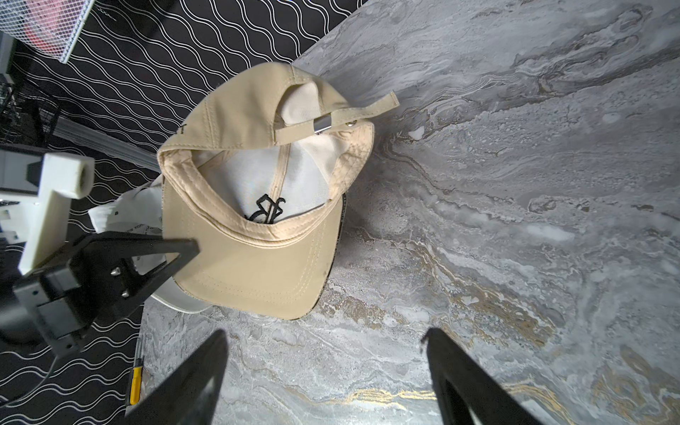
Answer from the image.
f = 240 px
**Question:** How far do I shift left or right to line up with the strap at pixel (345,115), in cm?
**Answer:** right 1.3

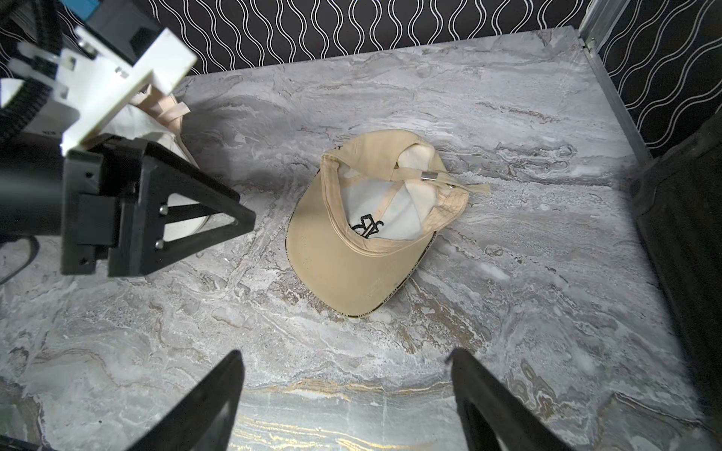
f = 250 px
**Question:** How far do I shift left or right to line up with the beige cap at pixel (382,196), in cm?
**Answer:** right 4.7

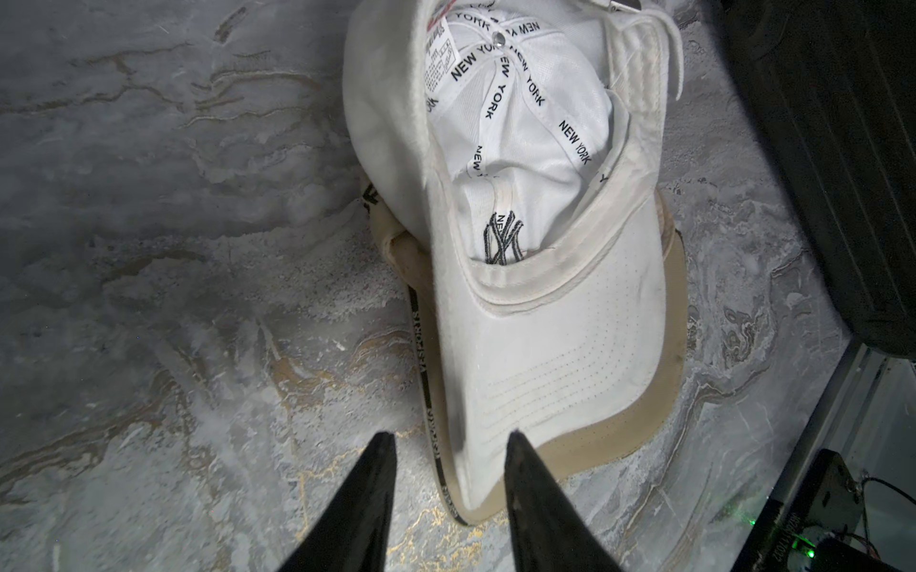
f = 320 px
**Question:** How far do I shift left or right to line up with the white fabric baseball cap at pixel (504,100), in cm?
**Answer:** right 2.9

